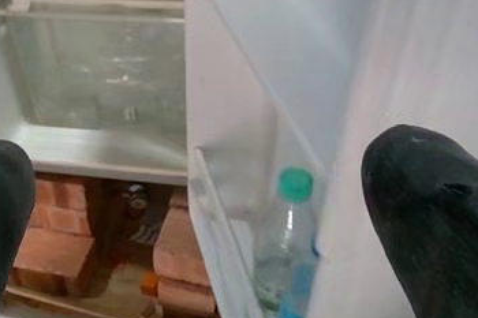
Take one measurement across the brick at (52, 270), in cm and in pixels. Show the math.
Real size ≈ 10.4 cm
Endpoints: (48, 292), (59, 234)
Size in pixels = sqrt((59 - 48)^2 + (292 - 234)^2) = 59 px
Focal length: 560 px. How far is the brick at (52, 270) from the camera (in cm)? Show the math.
Depth = focal length * real size / size in pixels = 560 * 10.4 / 59 = 98.7 cm
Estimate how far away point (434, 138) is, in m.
0.09
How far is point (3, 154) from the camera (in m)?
0.09
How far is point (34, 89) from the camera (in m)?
0.96
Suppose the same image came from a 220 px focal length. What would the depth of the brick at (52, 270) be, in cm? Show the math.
Depth = focal length * real size / size in pixels = 220 * 10.4 / 59 = 38.8 cm
